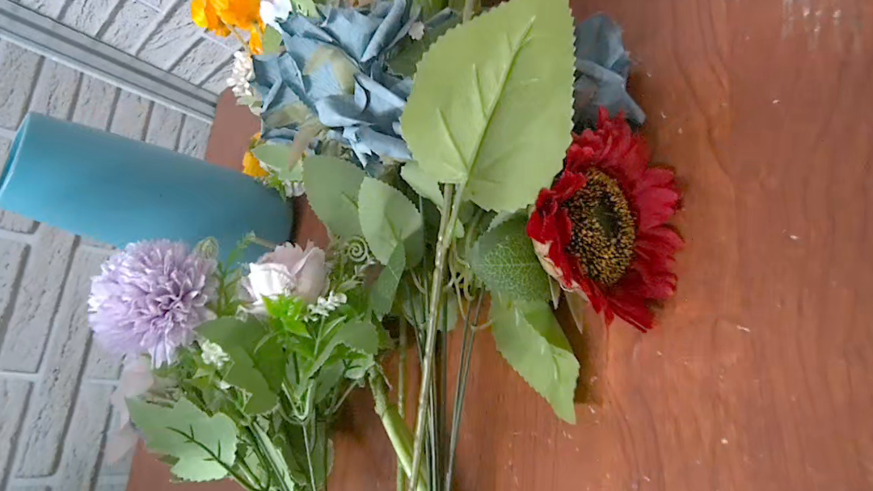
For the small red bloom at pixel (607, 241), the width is 66 mm.
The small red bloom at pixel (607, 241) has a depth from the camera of 240 mm.
